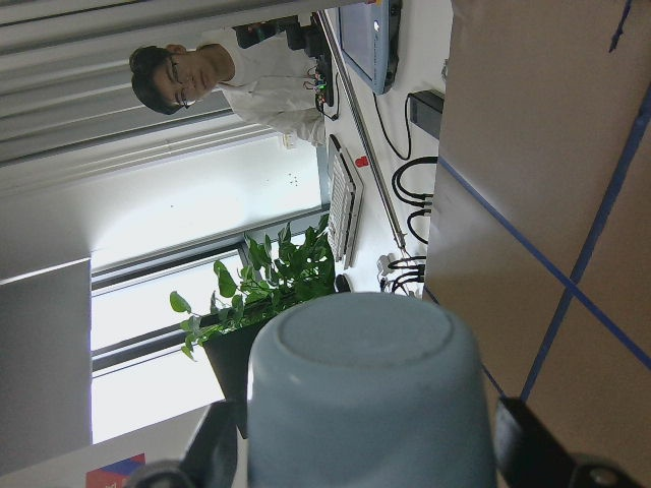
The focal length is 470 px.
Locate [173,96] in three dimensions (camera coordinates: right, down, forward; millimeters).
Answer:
(-454, -436, 1392)

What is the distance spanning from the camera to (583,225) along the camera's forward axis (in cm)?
39.7

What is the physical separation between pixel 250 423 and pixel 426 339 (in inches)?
2.06

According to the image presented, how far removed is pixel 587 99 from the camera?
0.357 m

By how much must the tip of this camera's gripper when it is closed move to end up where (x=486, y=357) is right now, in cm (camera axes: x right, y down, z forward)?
(19.9, 9.3, 46.8)

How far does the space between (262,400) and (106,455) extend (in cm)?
283.4

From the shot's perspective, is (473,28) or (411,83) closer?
(473,28)

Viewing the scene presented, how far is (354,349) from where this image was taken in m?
0.121

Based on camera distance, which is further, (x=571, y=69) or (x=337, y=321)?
(x=571, y=69)

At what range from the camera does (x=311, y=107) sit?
5.131ft

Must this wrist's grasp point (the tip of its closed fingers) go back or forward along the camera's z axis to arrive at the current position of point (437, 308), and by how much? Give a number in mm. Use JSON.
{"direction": "back", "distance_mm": 23}

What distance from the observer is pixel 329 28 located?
3.031 feet

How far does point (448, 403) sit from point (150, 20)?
1.208 feet

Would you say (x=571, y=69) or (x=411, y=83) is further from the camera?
(x=411, y=83)

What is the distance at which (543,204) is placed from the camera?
1.428 ft

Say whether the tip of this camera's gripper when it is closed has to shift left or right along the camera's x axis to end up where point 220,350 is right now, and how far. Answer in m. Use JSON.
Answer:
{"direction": "left", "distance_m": 0.226}

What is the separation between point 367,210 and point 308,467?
1.059 m

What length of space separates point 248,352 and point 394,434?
3.012 feet

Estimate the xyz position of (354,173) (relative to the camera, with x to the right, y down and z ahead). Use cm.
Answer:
(6.5, -17.1, 114.3)

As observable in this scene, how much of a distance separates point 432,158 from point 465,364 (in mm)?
583

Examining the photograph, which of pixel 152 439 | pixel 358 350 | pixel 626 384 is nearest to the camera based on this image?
pixel 358 350

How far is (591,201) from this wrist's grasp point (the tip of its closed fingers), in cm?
31.2

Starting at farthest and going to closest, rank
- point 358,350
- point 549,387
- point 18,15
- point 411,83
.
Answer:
point 411,83
point 549,387
point 18,15
point 358,350

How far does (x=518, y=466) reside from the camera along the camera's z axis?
0.404 ft

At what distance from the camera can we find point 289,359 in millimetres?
119

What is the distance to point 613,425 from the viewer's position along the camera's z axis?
17.03 inches

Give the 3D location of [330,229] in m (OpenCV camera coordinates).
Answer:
(0.008, -0.046, 1.474)
